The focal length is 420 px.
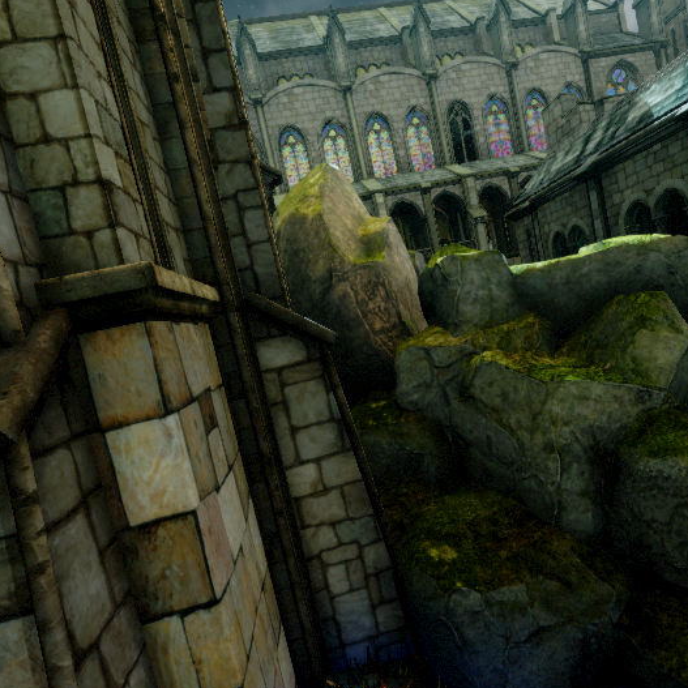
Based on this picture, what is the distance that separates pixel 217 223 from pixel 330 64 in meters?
33.3

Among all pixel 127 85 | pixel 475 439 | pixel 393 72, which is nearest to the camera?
pixel 127 85

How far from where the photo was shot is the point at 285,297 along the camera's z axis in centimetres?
439

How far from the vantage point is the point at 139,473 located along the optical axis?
8.74 ft

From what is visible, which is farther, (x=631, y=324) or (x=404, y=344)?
(x=404, y=344)

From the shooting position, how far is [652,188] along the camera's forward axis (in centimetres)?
1060

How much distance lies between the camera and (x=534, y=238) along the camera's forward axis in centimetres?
1681

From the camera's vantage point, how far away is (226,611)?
2.80m

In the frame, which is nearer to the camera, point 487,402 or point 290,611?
point 290,611

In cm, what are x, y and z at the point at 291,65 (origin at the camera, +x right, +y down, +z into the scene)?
(-378, -2074, 3196)

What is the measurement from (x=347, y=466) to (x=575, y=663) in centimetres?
279

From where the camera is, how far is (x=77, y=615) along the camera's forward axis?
218cm

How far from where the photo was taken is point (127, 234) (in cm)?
277

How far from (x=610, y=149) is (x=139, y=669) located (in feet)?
47.9

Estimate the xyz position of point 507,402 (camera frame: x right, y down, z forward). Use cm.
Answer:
(193, 69, 477)

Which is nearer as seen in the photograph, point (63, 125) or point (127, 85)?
point (63, 125)

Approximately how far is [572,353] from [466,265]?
188cm

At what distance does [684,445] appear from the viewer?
351cm

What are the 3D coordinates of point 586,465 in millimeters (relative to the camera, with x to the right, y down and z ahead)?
(2538, 1269, 4158)

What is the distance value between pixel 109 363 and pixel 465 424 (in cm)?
429

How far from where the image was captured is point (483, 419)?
16.7 ft

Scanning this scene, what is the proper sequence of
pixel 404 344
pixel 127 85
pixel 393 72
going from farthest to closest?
1. pixel 393 72
2. pixel 404 344
3. pixel 127 85

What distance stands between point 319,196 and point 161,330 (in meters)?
6.45
